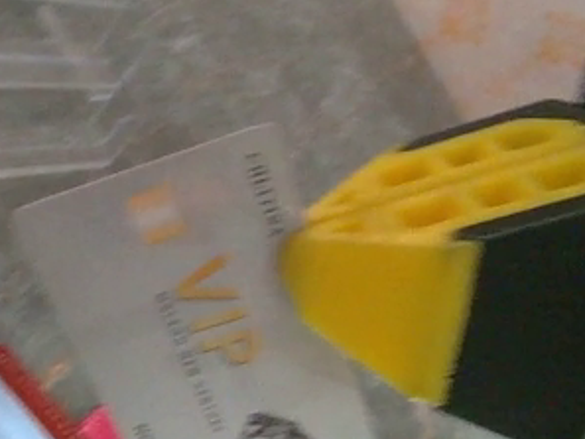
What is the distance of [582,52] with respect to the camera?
71.7 cm

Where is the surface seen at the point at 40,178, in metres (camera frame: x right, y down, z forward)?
(-0.101, -0.017, 0.303)

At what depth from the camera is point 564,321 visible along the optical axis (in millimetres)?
140

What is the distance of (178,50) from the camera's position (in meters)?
0.425

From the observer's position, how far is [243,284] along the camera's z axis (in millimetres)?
157

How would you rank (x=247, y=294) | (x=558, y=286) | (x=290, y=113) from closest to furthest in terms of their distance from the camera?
(x=558, y=286)
(x=247, y=294)
(x=290, y=113)

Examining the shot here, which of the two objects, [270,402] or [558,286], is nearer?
[558,286]

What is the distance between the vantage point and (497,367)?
0.471ft

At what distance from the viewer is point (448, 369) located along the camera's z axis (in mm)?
143

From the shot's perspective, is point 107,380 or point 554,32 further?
point 554,32

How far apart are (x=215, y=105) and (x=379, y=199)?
0.284 meters

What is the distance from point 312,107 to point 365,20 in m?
0.180

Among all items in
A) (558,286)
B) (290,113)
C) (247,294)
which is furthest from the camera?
(290,113)

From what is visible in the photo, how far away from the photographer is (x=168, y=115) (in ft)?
1.279

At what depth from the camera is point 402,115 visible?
0.624 metres

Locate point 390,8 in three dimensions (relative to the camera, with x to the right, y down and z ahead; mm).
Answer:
(86, -189, 725)

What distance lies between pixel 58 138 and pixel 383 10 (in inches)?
17.80

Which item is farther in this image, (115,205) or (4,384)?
(4,384)

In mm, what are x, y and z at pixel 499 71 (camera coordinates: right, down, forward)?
(188, -135, 755)

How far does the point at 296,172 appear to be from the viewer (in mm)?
459

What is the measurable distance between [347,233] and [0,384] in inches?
5.65

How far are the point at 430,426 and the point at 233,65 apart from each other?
0.235m

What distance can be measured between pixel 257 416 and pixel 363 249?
0.167 feet
